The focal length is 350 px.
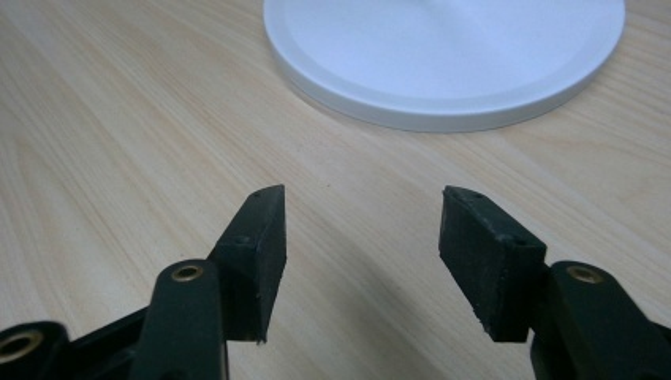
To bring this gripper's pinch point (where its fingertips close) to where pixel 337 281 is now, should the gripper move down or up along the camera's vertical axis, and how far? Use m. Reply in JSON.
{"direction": "down", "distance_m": 0.030}

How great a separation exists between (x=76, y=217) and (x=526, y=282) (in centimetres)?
18.5

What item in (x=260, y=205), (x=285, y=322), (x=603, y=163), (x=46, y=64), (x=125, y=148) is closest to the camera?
(x=260, y=205)

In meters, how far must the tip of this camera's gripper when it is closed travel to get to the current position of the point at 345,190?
0.046

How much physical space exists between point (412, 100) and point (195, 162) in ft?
0.366

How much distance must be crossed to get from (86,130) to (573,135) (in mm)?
253

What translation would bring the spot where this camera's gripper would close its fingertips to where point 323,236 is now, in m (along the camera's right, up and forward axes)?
(-0.014, -0.014, 0.035)

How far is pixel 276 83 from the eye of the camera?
19.6 centimetres

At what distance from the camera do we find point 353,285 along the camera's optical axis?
0.445ft

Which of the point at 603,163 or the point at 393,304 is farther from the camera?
the point at 603,163

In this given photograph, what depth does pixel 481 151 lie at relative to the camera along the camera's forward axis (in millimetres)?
162

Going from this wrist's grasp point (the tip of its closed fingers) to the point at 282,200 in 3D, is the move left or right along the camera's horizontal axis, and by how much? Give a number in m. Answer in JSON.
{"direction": "left", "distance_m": 0.023}

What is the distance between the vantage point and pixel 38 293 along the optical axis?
0.472 feet

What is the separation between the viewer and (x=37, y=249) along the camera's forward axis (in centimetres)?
15.4

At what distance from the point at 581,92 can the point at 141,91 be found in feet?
0.795

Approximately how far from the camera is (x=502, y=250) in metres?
0.069

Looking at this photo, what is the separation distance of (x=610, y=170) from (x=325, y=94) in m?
0.136

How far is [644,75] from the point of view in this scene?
0.582ft

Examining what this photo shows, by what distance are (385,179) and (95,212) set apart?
13.7cm

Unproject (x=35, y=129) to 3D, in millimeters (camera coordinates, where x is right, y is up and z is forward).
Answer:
(-169, 34, 193)

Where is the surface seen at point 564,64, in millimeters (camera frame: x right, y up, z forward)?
(115, 63, 171)

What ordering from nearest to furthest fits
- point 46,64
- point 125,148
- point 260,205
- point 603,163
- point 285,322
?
point 260,205, point 285,322, point 603,163, point 125,148, point 46,64

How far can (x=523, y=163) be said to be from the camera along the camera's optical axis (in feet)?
0.515

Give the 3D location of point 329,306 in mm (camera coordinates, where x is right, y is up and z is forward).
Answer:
(-2, -45, 133)

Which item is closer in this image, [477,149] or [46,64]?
[477,149]

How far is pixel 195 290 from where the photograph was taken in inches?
2.46

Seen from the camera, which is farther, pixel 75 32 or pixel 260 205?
pixel 75 32
